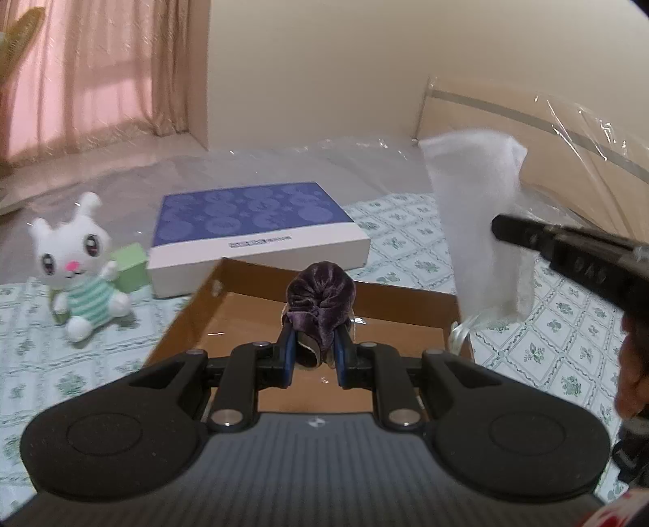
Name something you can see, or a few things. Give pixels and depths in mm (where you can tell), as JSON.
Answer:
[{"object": "mesh bag", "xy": [479, 227]}, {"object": "green block", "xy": [128, 266], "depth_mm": 414}, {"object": "dark purple velvet scrunchie", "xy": [321, 296], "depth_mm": 157}, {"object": "open brown cardboard box", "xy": [243, 308], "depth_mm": 422}, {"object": "white plush bunny", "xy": [77, 264], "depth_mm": 306}, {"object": "green-patterned sheet", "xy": [560, 324], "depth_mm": 407}]

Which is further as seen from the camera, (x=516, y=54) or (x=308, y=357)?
(x=516, y=54)

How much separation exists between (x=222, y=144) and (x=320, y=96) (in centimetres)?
50.6

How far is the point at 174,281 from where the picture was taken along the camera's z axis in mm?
417

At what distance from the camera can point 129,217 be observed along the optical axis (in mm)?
629

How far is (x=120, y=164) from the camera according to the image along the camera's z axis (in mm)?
1054

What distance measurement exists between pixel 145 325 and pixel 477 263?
1.355 feet

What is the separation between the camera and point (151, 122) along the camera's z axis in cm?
152.5

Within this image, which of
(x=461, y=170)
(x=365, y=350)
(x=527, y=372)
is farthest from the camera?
(x=527, y=372)

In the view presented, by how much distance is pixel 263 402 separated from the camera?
303 mm

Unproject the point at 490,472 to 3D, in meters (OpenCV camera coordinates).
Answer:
(0.032, 0.040, 0.038)

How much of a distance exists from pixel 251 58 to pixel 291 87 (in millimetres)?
230

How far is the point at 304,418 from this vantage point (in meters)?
0.06

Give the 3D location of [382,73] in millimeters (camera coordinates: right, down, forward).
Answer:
(349, -969, 1358)

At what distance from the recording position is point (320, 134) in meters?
1.37

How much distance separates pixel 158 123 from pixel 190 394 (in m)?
1.92

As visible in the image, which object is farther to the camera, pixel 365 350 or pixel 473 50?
pixel 473 50

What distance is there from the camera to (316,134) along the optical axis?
4.478 feet
